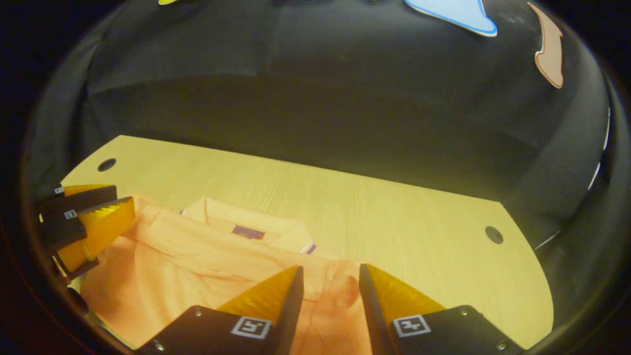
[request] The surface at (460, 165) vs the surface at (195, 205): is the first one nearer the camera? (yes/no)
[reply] No
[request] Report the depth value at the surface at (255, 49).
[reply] 24.6 centimetres
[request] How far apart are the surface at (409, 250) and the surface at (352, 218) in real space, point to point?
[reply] 9.4 centimetres
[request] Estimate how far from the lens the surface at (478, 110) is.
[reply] 25.1 centimetres
